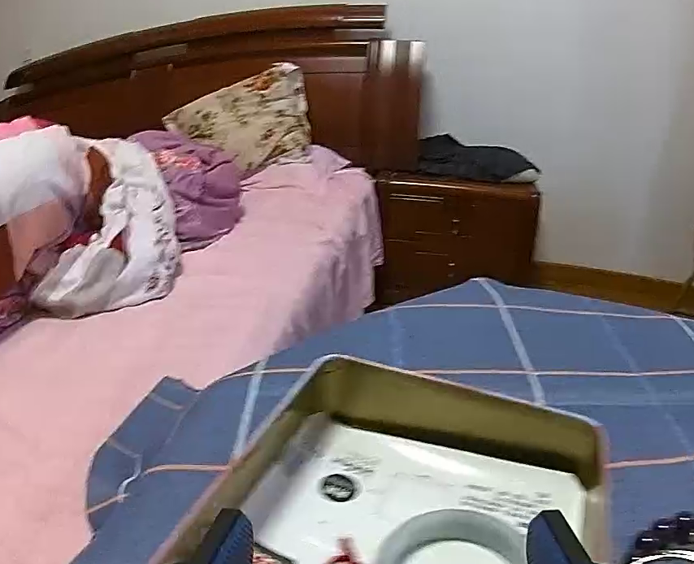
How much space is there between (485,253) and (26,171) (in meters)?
1.341

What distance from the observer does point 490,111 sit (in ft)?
5.958

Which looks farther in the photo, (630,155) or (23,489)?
(630,155)

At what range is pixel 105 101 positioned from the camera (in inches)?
70.10

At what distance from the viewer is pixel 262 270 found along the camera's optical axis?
2.970 feet

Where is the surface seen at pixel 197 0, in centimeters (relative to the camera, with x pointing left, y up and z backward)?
(61.7, 118.5, -176.5)

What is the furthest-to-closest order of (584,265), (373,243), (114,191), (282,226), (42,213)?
(584,265) > (373,243) > (282,226) > (114,191) > (42,213)

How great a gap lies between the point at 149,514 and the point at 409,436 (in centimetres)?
14.3

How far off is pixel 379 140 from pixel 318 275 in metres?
0.877

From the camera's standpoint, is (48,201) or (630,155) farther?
(630,155)

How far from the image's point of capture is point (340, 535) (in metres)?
0.199

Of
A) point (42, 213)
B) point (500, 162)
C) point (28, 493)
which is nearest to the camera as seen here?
point (28, 493)

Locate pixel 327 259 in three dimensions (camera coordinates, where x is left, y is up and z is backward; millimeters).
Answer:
(39, 46, -1022)

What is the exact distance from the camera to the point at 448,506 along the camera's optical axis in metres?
0.217

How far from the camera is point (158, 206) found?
0.921m

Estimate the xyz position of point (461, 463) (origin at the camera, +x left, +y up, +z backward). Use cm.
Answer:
(-5.9, -9.2, -24.0)

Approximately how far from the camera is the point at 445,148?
1.769 m

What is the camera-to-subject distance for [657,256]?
6.226ft

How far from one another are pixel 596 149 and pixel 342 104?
3.297ft

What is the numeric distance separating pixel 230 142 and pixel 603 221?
1.473m

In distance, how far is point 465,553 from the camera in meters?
0.191

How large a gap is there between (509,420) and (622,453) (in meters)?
0.088

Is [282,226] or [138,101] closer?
[282,226]
